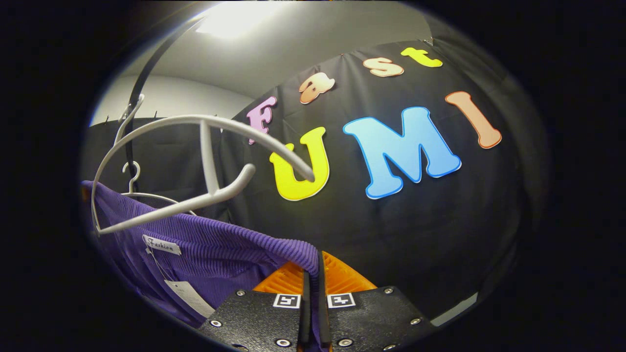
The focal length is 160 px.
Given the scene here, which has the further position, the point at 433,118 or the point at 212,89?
the point at 212,89

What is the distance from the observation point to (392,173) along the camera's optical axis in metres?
0.408

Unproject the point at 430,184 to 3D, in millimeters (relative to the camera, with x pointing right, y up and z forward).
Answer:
(320, -16, 343)

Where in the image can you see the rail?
(146,68)

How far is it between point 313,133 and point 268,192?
0.354 metres

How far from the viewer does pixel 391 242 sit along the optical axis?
0.375 meters

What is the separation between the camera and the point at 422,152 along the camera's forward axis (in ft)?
1.222

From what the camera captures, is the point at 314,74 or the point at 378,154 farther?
the point at 314,74

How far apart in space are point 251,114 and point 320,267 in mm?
1156

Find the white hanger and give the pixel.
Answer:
(195, 146)

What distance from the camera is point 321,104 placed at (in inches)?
25.65

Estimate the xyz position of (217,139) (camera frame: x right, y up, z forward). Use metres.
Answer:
(-0.825, 0.390, 1.101)

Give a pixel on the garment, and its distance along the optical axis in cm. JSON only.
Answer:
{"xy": [210, 239], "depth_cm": 10.7}

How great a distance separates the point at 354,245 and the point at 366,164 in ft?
0.957

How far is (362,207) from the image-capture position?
45.4 cm

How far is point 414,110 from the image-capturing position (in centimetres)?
40.2

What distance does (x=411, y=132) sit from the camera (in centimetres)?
39.9

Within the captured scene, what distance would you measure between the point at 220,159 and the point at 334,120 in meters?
0.919

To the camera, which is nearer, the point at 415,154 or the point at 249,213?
the point at 415,154

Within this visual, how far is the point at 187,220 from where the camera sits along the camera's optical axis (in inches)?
3.75
